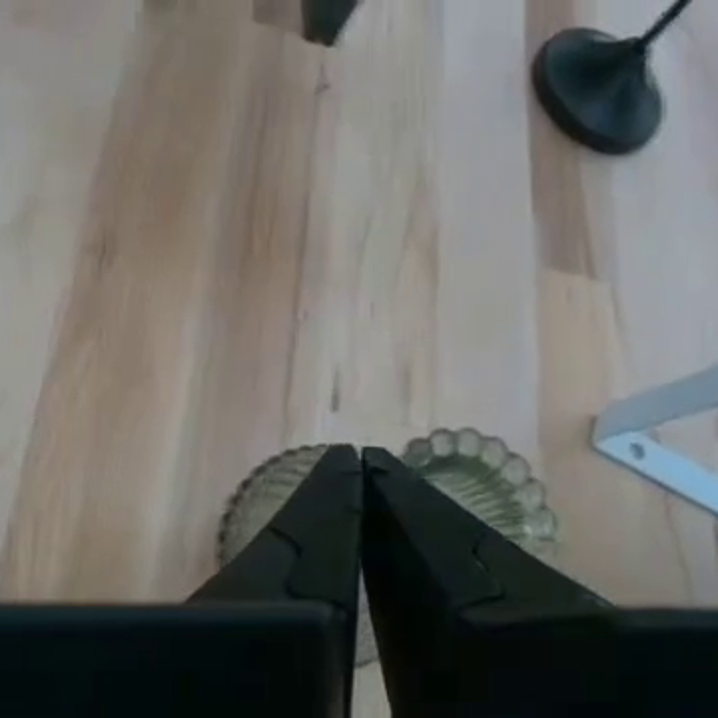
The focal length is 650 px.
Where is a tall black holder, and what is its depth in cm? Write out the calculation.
Location: (591, 72)
Edge pixels: (539, 50), (653, 78)
Size in pixels = sqrt((653 - 539)**2 + (78 - 50)**2) = 117 px
Real size ~ 5.6 cm
Distance = focal length * real size / size in pixels = 650 * 5.6 / 117 = 31.1 cm
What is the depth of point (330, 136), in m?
0.26
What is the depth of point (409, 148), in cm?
27.2
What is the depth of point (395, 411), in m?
0.23
